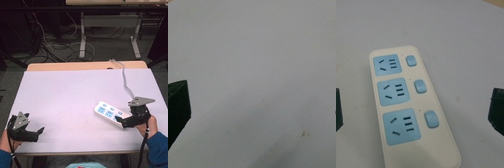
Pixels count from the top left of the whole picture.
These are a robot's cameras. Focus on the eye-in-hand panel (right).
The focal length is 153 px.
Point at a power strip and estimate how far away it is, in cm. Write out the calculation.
Position in the image: (409, 108)
Endpoints: (378, 114), (439, 105)
Size in the image = √((439 − 378)² + (114 − 105)²) = 62 px
Real size ≈ 6.8 cm
Distance from the camera = focal length × real size / size in the image = 153 × 6.8 / 62 = 16.8 cm
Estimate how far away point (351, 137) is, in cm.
17.6
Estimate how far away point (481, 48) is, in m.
0.264
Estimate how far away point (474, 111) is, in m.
0.197
